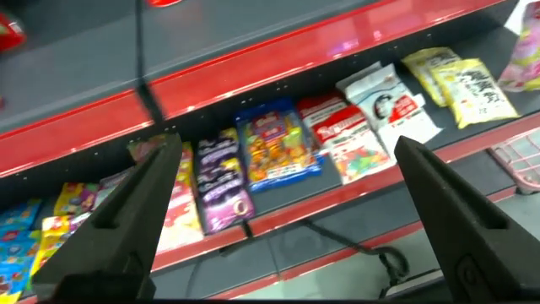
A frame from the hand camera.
Prompt: Depth check: which is nearer the camera, pixel (223, 135) or pixel (203, 60)?
Response: Pixel (203, 60).

Prompt: Give me the depth of pixel (468, 25). Answer in inches.
Response: 30 inches.

Prompt: What depth would a depth sensor at the camera report for pixel (54, 215)? Answer in inches.
Response: 28 inches.

Prompt: how far away is pixel (89, 35) from pixel (354, 85)
Answer in inches.
Response: 22 inches.

Prompt: What is the distance between the camera and pixel (354, 85)? Answer in inches.
Response: 27 inches.

Prompt: How far is pixel (86, 46) from where the picture was taken? Answer in inches.
Response: 14 inches.

Prompt: From this vantage point, how far off is pixel (89, 35)? Answer in inches.
Response: 14 inches.

